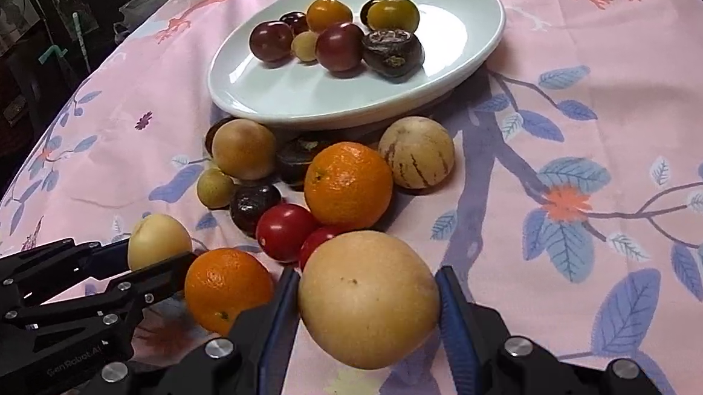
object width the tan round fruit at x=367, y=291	4.0 cm
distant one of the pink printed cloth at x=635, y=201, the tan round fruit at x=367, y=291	the pink printed cloth
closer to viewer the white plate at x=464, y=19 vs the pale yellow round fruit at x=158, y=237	the pale yellow round fruit
